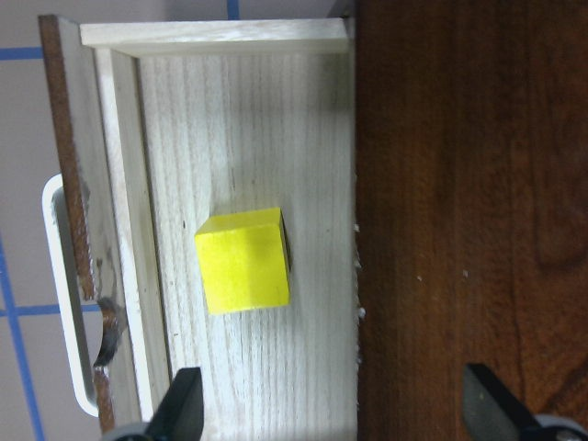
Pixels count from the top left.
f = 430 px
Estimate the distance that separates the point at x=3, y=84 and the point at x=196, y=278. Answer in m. 0.258 m
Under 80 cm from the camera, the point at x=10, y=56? yes
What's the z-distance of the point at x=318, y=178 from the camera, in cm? 28.4 cm
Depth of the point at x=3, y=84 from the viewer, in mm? 374 mm
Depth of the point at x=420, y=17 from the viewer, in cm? 18.8 cm
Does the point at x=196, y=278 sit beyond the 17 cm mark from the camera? yes
